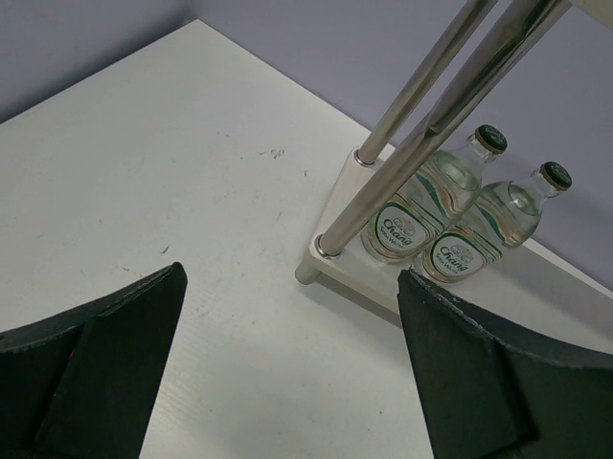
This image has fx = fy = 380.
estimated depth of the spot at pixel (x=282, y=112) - 571 mm
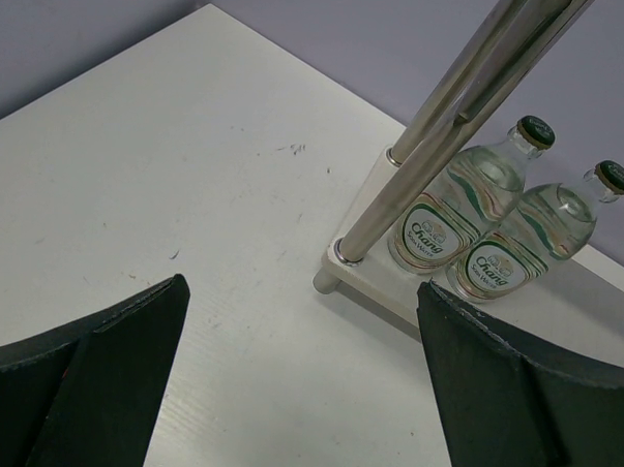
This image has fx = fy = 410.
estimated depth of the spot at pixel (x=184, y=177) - 435 mm
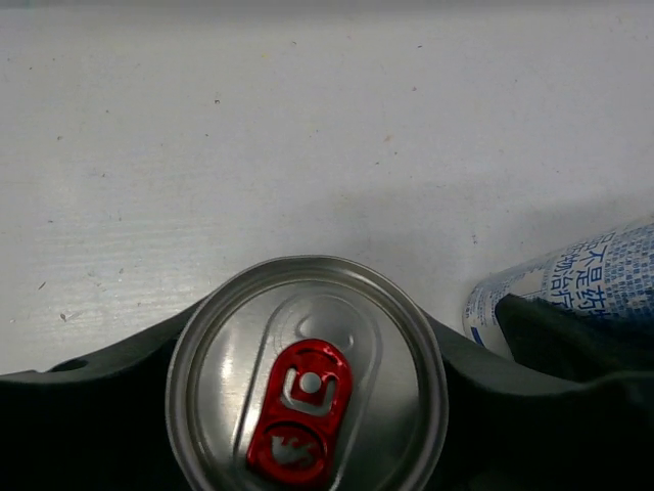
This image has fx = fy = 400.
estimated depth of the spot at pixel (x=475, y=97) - 259 mm
